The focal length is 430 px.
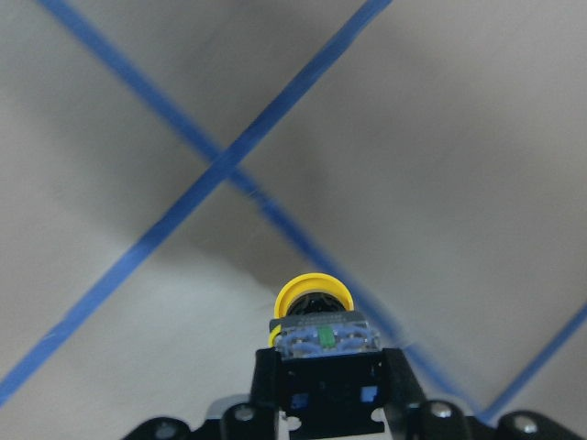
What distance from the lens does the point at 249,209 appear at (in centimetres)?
24.0

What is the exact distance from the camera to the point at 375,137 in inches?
9.68

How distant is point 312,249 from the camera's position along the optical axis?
24.9 cm

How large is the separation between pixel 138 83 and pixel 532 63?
0.23m

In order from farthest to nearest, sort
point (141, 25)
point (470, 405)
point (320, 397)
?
point (470, 405)
point (141, 25)
point (320, 397)

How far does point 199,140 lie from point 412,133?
122mm

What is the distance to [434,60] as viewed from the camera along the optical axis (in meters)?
0.24

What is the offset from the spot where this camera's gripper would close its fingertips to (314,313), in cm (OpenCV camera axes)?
(-0.5, -1.8, 2.2)

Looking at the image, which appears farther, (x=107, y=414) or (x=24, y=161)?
(x=107, y=414)

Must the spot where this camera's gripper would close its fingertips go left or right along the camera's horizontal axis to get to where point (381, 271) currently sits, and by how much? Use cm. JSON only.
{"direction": "right", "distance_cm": 3.9}

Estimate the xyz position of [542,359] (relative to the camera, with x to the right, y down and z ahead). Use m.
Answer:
(0.166, 0.093, 0.285)

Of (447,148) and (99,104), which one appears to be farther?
(447,148)

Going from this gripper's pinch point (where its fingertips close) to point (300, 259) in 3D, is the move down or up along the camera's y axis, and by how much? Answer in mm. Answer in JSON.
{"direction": "up", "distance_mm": 35}

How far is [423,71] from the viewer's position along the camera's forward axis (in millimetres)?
245

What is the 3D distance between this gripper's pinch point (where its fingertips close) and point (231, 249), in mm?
103

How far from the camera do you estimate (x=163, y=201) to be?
0.760 ft

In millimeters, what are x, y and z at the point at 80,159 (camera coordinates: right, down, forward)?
(-113, -33, 222)

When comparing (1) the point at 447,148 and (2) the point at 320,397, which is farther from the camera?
(1) the point at 447,148

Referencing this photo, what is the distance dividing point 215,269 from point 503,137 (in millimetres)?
189

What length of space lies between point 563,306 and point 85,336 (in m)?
0.30

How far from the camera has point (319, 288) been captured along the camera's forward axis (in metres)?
0.20

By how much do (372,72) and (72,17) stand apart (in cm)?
15.9

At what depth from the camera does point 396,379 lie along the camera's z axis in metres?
0.13

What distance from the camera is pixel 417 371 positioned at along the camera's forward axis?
27.0 centimetres

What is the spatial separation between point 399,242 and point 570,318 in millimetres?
136

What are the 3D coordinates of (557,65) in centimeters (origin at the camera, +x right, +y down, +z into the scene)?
(15.9, -9.5, 25.7)

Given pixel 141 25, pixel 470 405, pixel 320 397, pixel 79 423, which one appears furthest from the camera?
pixel 470 405
